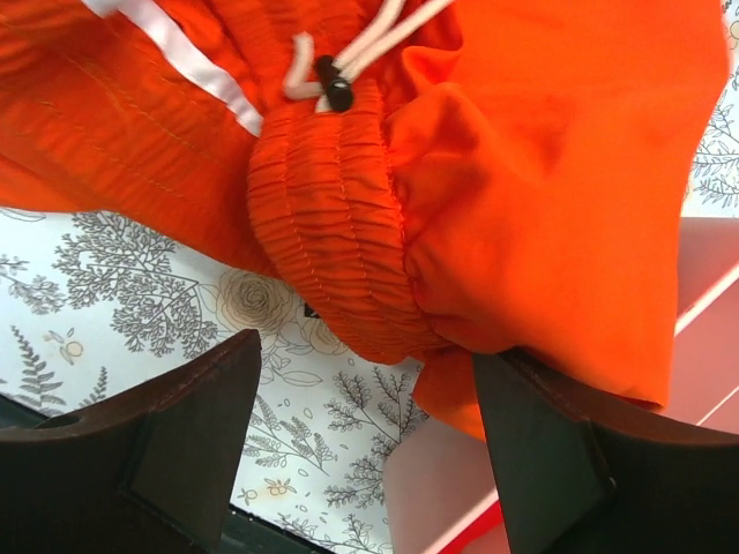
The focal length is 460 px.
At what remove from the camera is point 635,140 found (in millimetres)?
116

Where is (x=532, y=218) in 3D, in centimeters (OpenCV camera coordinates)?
(3.9, -1.5, 10.7)

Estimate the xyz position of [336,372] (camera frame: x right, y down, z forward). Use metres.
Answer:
(-0.018, 0.048, 0.240)

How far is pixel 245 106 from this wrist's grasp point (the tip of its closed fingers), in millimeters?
89

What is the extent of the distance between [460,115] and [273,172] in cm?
5.7

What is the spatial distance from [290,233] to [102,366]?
0.148 m

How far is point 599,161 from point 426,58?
5.5 cm

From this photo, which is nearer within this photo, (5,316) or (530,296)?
(530,296)

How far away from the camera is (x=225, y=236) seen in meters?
0.180

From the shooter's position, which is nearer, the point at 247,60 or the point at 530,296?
the point at 530,296

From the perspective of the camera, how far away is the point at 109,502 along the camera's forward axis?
2.56 inches

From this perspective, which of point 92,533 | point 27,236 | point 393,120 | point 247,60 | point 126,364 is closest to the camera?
point 92,533

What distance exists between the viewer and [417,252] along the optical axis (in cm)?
12.0

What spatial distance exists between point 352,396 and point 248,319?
2.73 inches

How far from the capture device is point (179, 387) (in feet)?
0.308

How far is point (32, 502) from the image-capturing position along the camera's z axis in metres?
0.055

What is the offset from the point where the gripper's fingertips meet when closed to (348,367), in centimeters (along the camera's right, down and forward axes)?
(-1.0, 2.6, 9.1)

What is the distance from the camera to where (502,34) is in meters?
0.126

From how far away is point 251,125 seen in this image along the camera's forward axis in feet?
0.515

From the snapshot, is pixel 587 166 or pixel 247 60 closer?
pixel 587 166

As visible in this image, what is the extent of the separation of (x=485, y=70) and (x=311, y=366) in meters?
0.164

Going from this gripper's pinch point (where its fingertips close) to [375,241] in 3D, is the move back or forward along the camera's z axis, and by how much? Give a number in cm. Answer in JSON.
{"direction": "back", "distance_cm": 2.4}

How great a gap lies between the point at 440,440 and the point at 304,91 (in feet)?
0.559

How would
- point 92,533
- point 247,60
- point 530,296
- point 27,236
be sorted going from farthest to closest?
point 27,236 > point 247,60 > point 530,296 > point 92,533

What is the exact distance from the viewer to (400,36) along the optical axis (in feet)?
0.432

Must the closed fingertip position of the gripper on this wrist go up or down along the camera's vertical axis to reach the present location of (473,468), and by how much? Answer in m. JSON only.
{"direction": "down", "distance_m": 0.059}

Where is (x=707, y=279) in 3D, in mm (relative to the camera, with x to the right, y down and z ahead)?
(127, -1, 169)
